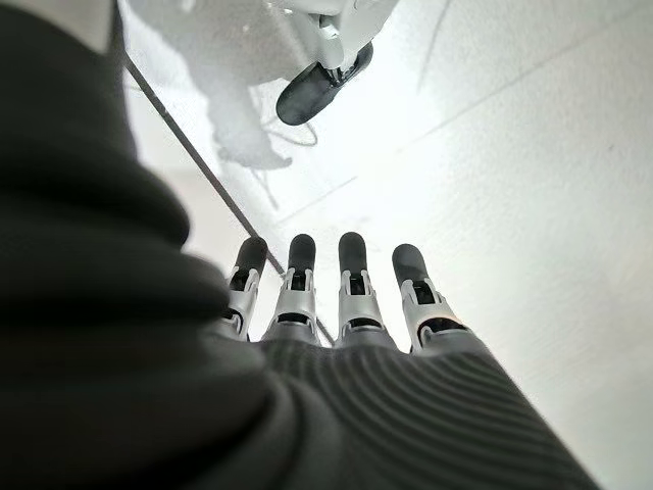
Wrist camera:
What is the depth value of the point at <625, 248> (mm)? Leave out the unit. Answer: 545
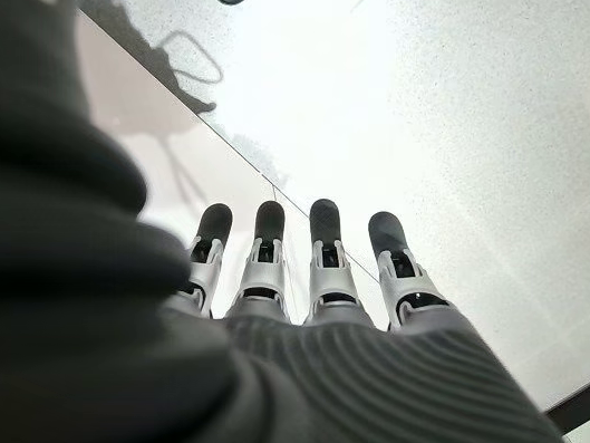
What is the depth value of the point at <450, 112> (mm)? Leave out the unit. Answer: 622
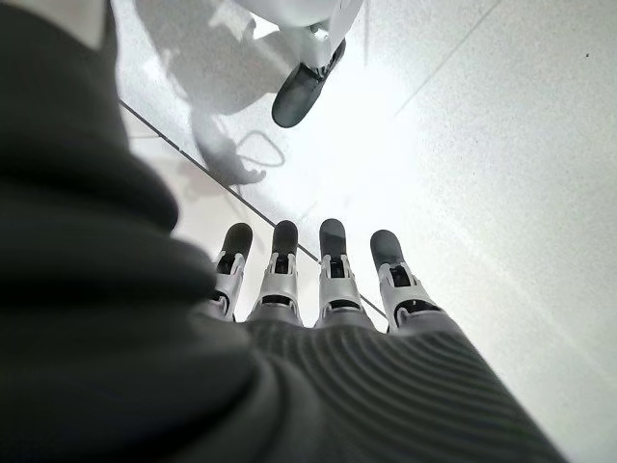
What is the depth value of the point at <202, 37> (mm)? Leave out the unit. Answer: 504
